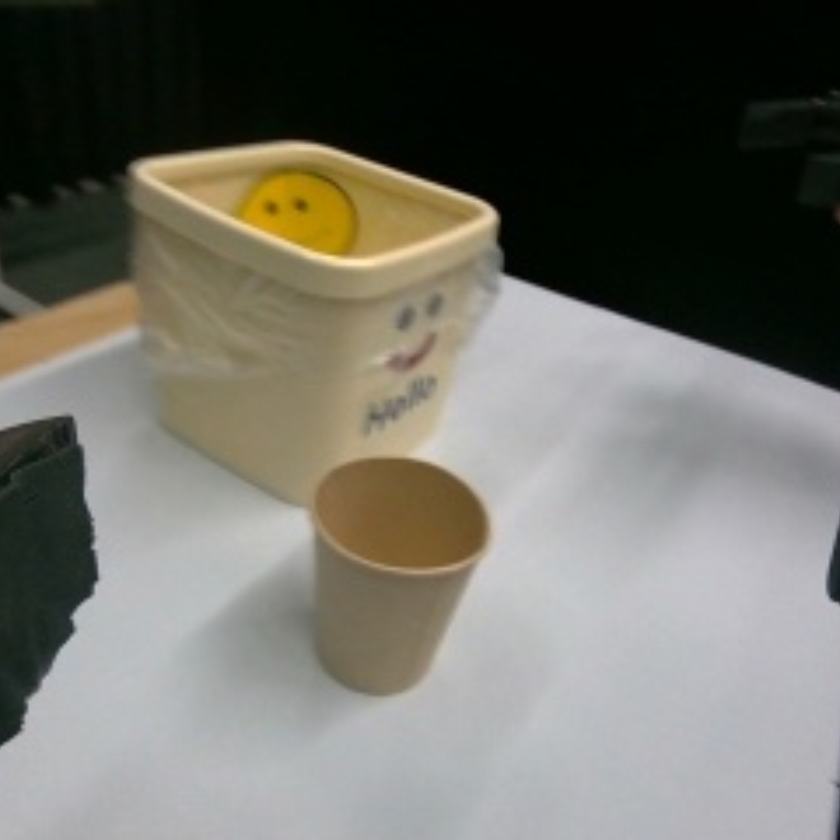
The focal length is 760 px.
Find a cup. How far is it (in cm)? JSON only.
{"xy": [400, 519], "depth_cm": 34.6}
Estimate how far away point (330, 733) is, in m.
0.31
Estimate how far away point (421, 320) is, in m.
0.41
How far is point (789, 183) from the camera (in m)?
0.69
